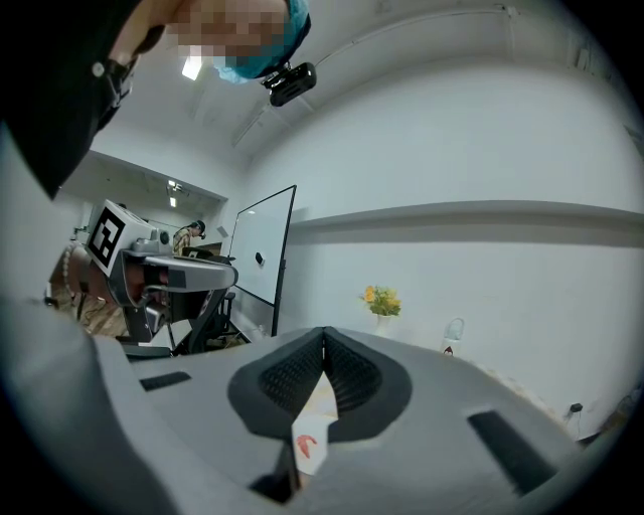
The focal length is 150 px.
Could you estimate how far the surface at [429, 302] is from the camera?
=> ~67.9 centimetres.
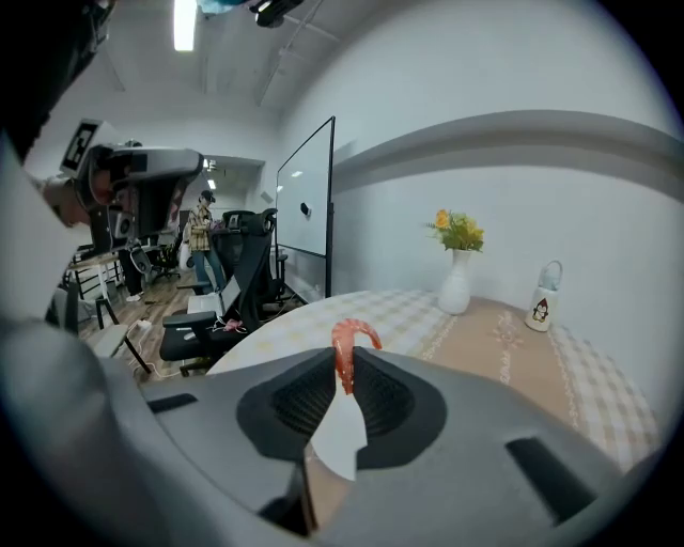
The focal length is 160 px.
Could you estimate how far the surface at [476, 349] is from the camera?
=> ~28.3 centimetres.
